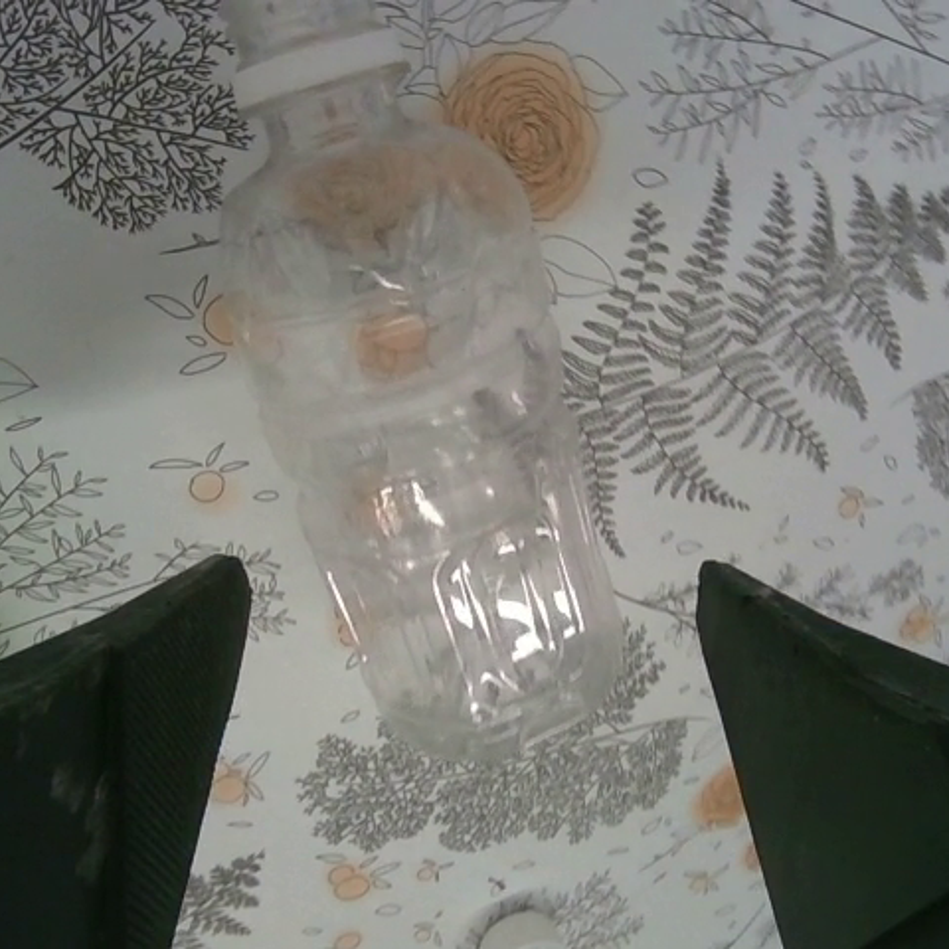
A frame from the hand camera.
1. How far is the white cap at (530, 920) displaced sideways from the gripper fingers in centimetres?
2.3 to the right
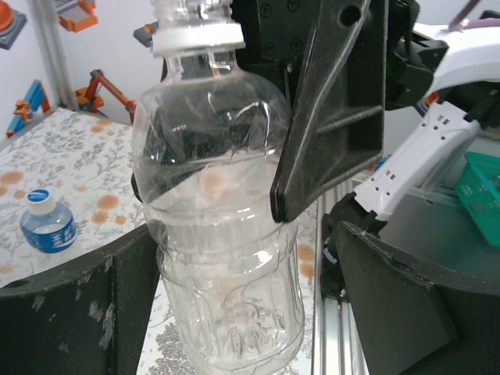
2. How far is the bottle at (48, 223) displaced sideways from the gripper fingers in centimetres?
27.1 to the left
